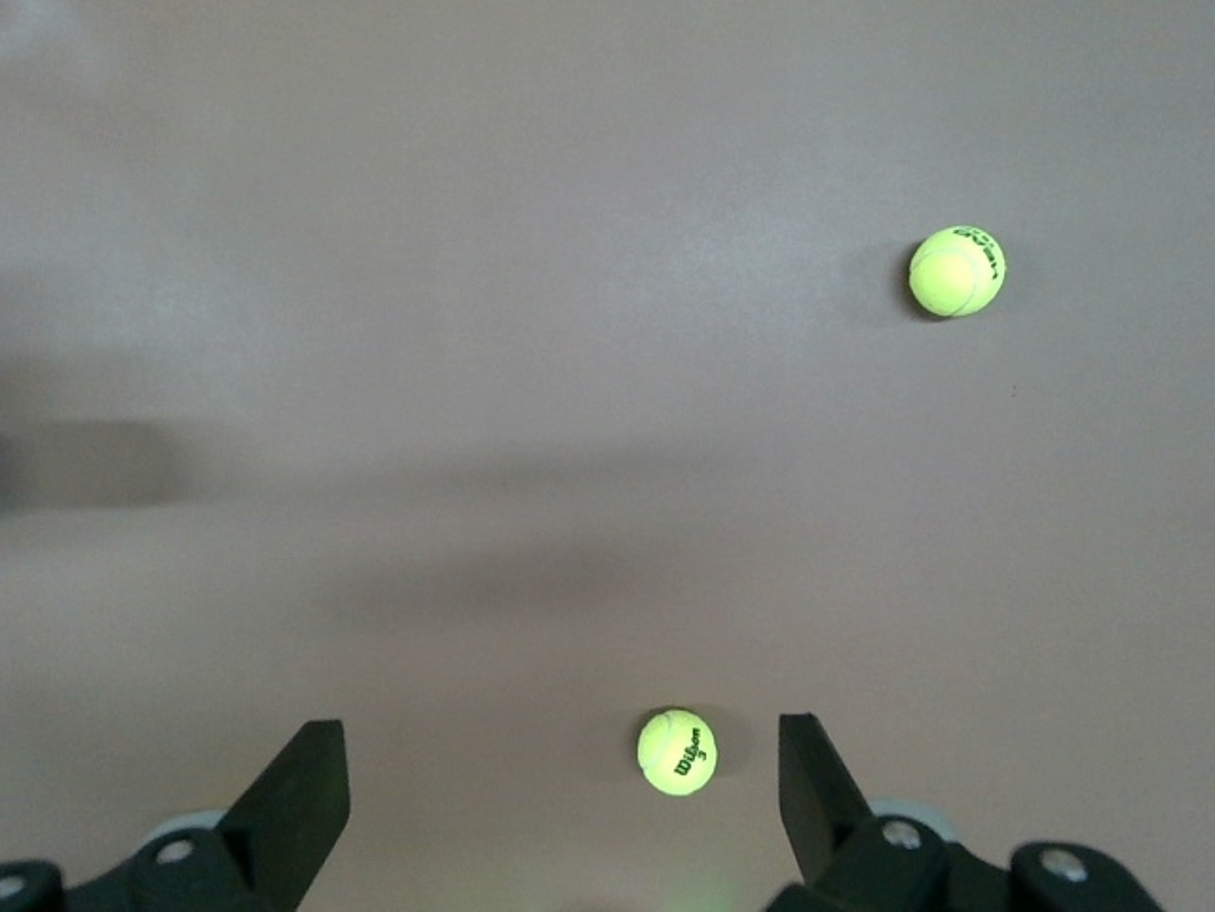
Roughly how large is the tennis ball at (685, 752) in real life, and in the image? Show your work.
Physical size ≈ 6.6 cm
Edge pixels: (638, 752), (716, 752)
Apparent size = 716 - 638 = 78 px
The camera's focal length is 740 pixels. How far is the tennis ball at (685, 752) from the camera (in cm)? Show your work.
Depth = focal length × physical size / apparent size = 740 × 6.6 / 78 = 62.6 cm
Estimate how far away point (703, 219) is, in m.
0.600
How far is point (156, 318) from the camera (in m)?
0.645
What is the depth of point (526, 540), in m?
0.654
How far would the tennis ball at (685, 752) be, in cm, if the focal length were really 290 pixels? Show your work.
Depth = focal length × physical size / apparent size = 290 × 6.6 / 78 = 24.5 cm
